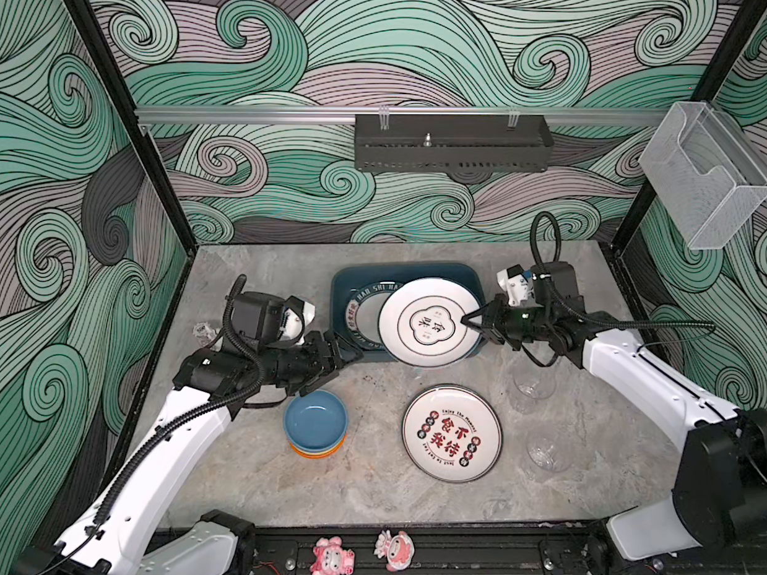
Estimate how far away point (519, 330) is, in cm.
74.5
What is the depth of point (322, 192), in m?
1.171
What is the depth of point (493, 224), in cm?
124.6
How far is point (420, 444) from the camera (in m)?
0.880
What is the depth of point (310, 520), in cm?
79.8
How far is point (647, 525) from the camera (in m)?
0.574
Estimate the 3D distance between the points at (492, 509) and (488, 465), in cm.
7.3
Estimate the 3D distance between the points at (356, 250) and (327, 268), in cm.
9.5
